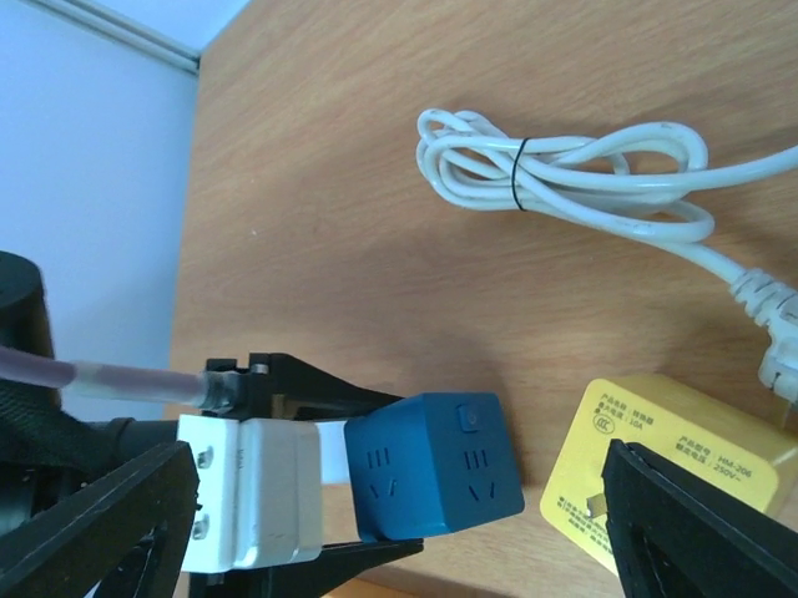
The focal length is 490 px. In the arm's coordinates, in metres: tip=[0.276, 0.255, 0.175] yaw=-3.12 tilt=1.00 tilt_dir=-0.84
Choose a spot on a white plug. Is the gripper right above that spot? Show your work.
White plug: pixel (783, 351)
Where the gripper would land: (677, 439)
Gap right in the picture ≈ 0.046 m
Gap up in the picture ≈ 0.030 m
Picture right, in the arm's axes = (cos(yaw), sin(yaw)) = (cos(-3.12), sin(-3.12)) = (-1.000, -0.022)
Picture up, in the arm's axes = (-sin(yaw), cos(yaw)) = (0.022, -1.000)
Move = gap right * picture right + gap up * picture up = 0.046 * (-1.000, -0.022) + 0.030 * (0.022, -1.000) = (-0.045, -0.031) m
New position = tip + move = (0.276, 0.255) + (-0.045, -0.031) = (0.231, 0.224) m
Distance to move = sqrt((-0.045)^2 + (-0.031)^2) = 0.055 m
Lined up (within 0.02 m)? 0.055 >= 0.02, so no
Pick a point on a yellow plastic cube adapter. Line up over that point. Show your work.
Yellow plastic cube adapter: pixel (670, 419)
Where the gripper would land: (677, 439)
Gap right in the picture ≈ 0.017 m
Gap up in the picture ≈ 0.009 m
Picture right, in the arm's axes = (cos(yaw), sin(yaw)) = (cos(-3.12), sin(-3.12)) = (-1.000, -0.022)
Picture up, in the arm's axes = (-sin(yaw), cos(yaw)) = (0.022, -1.000)
Move = gap right * picture right + gap up * picture up = 0.017 * (-1.000, -0.022) + 0.009 * (0.022, -1.000) = (-0.017, -0.009) m
New position = tip + move = (0.276, 0.255) + (-0.017, -0.009) = (0.259, 0.246) m
Distance to move = sqrt((-0.017)^2 + (-0.009)^2) = 0.019 m
Lined up to begin with (within 0.02 m)? 0.019 < 0.02, so yes
